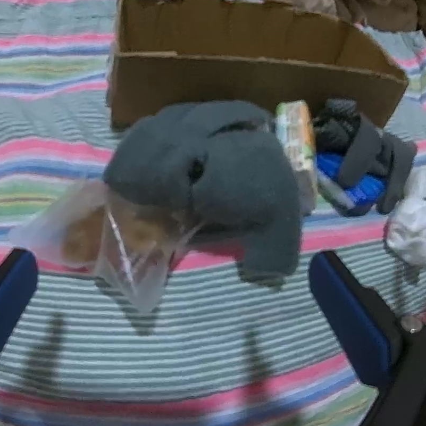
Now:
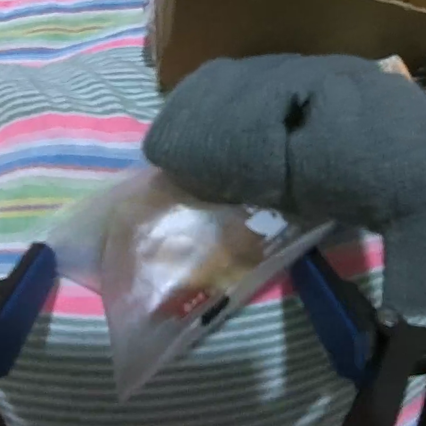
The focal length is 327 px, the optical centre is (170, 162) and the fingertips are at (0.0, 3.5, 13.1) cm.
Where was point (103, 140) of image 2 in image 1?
[69, 158]
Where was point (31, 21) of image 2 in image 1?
[26, 60]
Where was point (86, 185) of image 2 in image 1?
[56, 187]
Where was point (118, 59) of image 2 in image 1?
[87, 100]
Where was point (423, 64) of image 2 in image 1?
[323, 106]
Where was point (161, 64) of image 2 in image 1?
[112, 109]
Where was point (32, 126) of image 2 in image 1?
[23, 146]
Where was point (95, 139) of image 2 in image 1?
[64, 157]
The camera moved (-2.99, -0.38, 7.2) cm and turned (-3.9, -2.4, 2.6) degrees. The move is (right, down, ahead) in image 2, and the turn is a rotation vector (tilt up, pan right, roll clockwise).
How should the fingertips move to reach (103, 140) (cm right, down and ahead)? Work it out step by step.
Match in image 1: (69, 158)
Lens distortion: too large to triangulate
Depth by eye ~ 14.8 cm
Right of the camera = (x - centre x) * depth / focal length = (103 - 170) * 14.8 / 327 = -3.0 cm
Down from the camera = (y - centre y) * depth / focal length = (140 - 162) * 14.8 / 327 = -1.0 cm
From the fingertips = (right, down, depth) - fingertips = (-3.0, -1.0, 14.8) - (0.0, 3.5, 13.1) = (-3.0, -4.5, 1.7) cm
Between the fingers? no
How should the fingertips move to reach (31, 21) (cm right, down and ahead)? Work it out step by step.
Match in image 1: (26, 60)
Lens distortion: too large to triangulate
Depth by eye ~ 24.2 cm
Right of the camera ~ -11.9 cm
Down from the camera ~ -12.1 cm
From the fingertips = (right, down, depth) - fingertips = (-11.9, -12.1, 24.2) - (0.0, 3.5, 13.1) = (-11.9, -15.6, 11.1) cm
Between the fingers? no
